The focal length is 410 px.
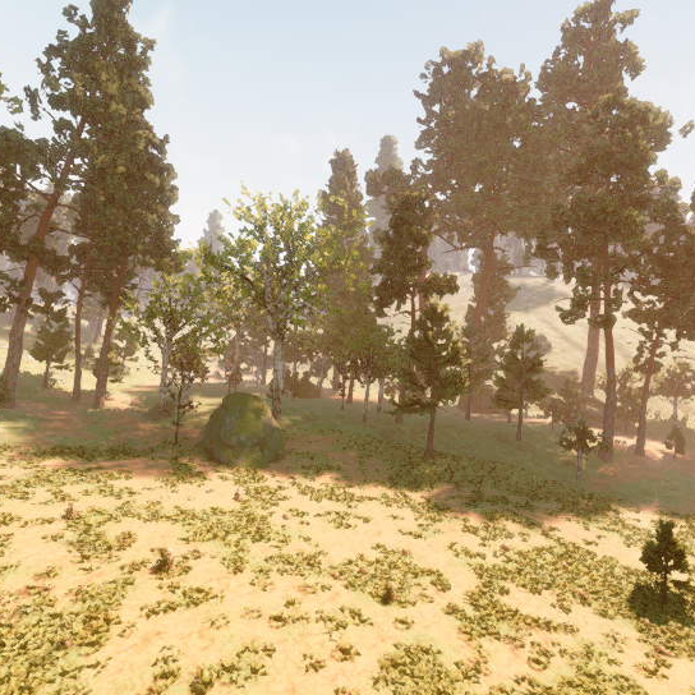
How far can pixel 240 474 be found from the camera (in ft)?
96.5

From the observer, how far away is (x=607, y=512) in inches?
1143

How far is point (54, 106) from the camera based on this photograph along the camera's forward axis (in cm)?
3783

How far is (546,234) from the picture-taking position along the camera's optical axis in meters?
40.7

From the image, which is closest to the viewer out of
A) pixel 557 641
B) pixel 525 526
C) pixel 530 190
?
pixel 557 641

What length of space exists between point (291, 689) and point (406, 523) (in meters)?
13.8

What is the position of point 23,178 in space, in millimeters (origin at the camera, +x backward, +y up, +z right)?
(-38530, 16184, -30790)

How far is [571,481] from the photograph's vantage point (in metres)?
34.5

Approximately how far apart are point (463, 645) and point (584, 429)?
1026 inches

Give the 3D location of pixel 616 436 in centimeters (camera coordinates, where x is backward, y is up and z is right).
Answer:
(-4640, -993, 3044)

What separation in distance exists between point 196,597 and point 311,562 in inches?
217

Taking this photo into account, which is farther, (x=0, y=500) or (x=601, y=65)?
(x=601, y=65)

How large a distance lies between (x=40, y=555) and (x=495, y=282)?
5850cm

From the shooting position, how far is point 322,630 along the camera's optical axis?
1456 cm

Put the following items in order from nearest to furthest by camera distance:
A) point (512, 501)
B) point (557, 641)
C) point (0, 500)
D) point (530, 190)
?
point (557, 641)
point (0, 500)
point (512, 501)
point (530, 190)

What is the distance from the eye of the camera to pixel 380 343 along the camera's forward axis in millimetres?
42737

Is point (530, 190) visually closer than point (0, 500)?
No

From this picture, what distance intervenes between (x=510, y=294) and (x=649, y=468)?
1170 inches

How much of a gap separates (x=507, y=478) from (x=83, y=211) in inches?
1943

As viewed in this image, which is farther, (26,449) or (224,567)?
(26,449)

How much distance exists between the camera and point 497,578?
755 inches

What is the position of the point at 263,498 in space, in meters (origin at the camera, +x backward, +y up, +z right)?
(-25.12, -9.02, -5.00)

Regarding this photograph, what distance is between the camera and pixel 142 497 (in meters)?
23.2
